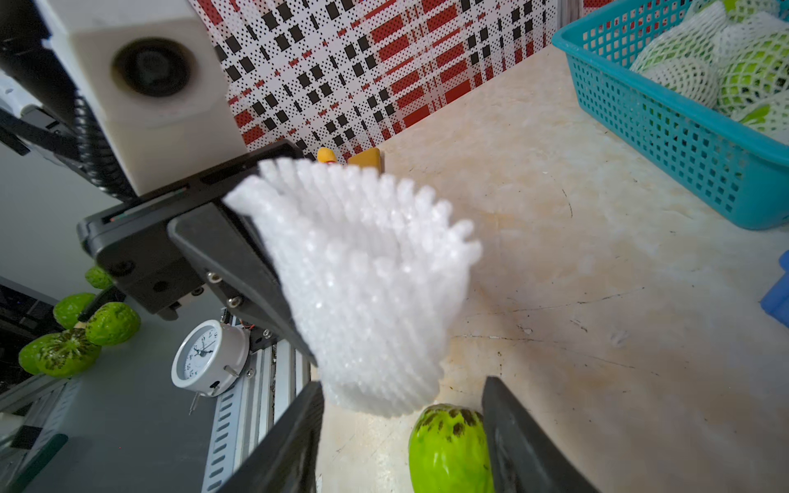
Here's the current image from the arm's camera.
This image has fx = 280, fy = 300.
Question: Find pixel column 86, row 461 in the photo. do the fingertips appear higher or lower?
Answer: The fingertips are higher in the photo.

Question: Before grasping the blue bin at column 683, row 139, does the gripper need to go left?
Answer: Nope

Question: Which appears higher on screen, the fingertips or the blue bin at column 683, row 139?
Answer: In the photo, the blue bin at column 683, row 139 appears higher than the fingertips.

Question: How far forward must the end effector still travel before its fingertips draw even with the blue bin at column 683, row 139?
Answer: The blue bin at column 683, row 139 is 22.0 centimetres ahead.

